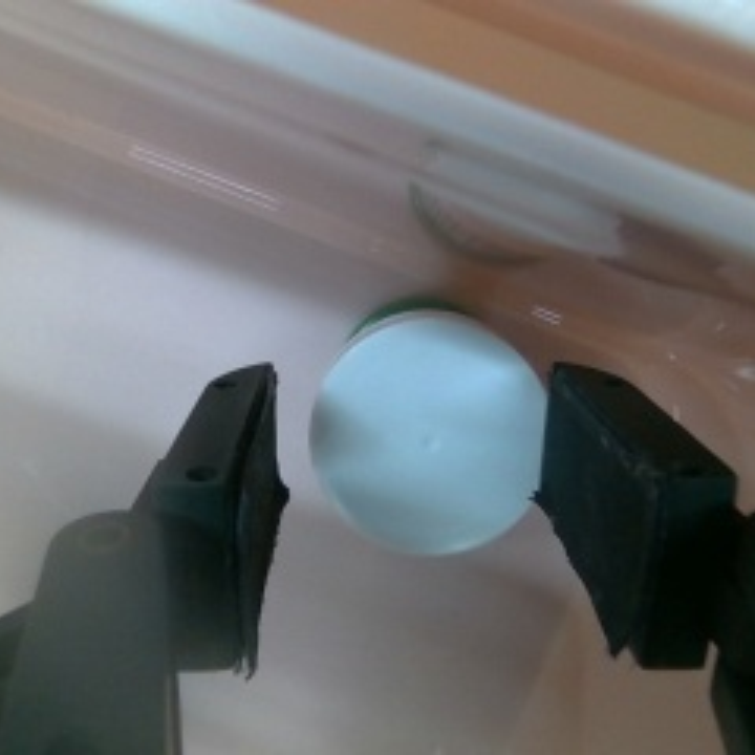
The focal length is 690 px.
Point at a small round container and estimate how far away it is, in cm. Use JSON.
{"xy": [432, 397], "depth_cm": 8.9}
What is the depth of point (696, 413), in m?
0.166
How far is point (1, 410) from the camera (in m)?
0.176
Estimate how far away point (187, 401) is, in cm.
17.2
